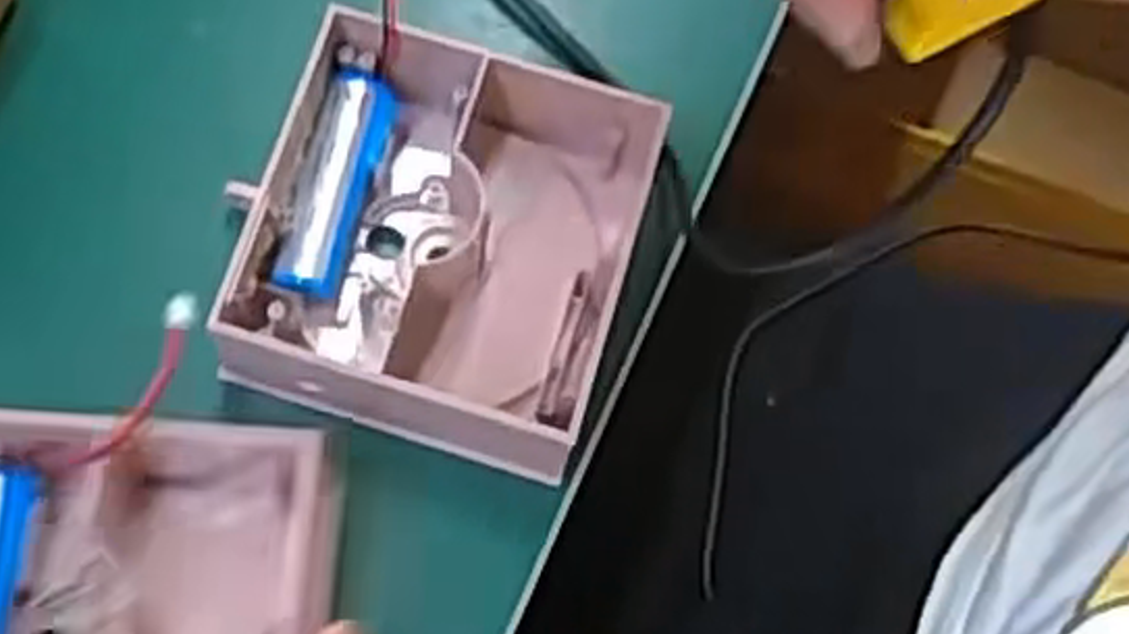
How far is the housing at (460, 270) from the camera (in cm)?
42.7
